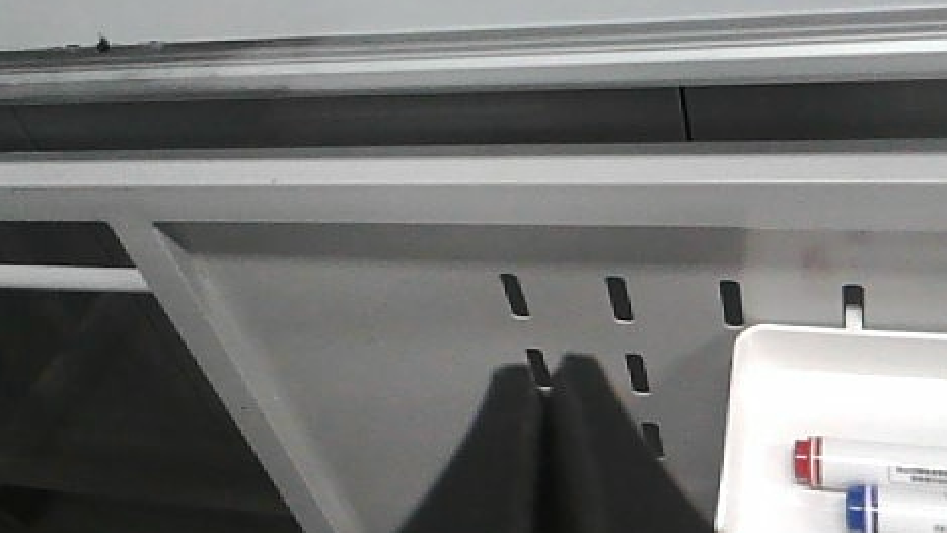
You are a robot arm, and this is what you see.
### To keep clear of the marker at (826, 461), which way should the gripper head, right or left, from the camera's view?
left

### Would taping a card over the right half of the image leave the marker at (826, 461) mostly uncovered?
no

